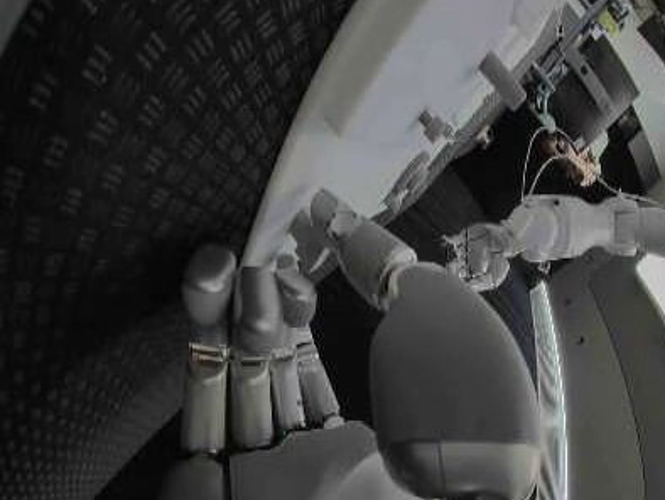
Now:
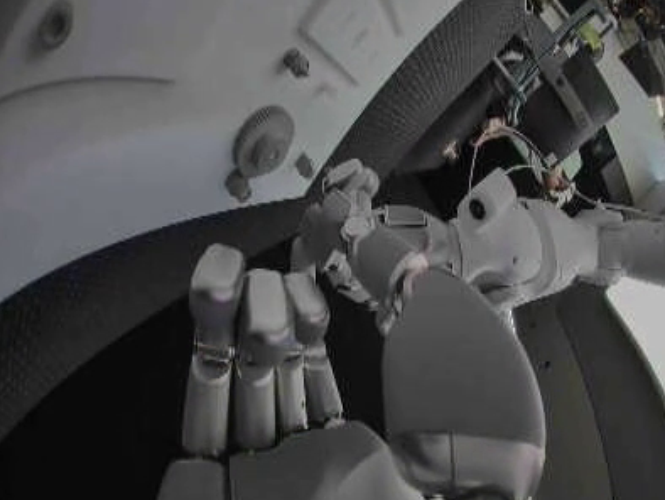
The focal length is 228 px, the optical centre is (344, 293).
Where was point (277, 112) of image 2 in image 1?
[425, 160]
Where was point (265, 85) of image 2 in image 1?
[425, 145]
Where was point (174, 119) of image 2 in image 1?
[391, 170]
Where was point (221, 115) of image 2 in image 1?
[404, 165]
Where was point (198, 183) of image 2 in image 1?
[373, 206]
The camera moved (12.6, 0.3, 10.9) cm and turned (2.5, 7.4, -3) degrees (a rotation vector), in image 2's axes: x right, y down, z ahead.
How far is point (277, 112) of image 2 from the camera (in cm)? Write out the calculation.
Same point in image 1: (425, 160)
Lens distortion: too large to triangulate
Estimated depth: about 15.9 cm
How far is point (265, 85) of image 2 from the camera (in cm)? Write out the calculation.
Same point in image 1: (425, 145)
Lens distortion: too large to triangulate
Estimated depth: about 13.6 cm
